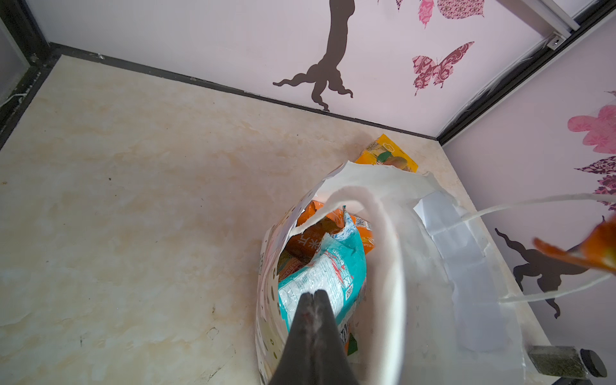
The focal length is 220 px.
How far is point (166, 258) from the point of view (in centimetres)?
32.0

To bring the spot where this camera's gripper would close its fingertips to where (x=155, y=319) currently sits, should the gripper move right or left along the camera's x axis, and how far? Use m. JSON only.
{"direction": "left", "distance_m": 0.205}

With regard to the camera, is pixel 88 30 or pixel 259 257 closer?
pixel 259 257

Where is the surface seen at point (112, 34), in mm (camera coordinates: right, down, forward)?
(-401, -280, 432)

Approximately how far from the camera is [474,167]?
0.802m

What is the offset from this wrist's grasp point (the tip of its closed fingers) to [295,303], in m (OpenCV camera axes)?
(-0.012, 0.040, 0.081)

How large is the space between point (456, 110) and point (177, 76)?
93.4 cm

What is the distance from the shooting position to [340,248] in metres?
0.222

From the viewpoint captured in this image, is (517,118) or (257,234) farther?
(517,118)

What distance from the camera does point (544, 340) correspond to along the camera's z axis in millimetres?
561

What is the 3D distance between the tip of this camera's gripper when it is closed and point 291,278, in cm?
9.4

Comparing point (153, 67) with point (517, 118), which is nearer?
point (153, 67)

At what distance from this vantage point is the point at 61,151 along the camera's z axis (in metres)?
0.332

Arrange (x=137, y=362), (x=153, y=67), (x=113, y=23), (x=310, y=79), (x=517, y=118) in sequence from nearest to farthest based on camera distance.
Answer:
(x=137, y=362) → (x=113, y=23) → (x=153, y=67) → (x=310, y=79) → (x=517, y=118)

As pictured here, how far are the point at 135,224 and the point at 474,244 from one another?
451 millimetres

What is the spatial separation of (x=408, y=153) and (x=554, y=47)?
47.8 cm

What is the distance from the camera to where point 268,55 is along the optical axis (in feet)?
1.742

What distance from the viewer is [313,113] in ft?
2.085

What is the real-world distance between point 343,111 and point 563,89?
0.624m

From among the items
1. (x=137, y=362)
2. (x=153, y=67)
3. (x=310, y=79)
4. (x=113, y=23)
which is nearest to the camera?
(x=137, y=362)

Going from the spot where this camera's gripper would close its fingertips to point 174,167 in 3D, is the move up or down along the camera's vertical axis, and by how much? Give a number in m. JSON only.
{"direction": "up", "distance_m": 0.077}

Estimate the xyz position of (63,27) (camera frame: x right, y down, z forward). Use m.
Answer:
(-0.474, -0.278, 0.409)

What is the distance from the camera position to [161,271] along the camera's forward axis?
31.0cm

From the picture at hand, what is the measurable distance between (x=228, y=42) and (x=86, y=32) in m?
0.264

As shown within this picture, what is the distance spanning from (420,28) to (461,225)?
53.9 cm

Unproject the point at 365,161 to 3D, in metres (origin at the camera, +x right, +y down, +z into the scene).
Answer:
(0.132, -0.051, 0.523)

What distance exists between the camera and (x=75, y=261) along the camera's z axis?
10.99 inches
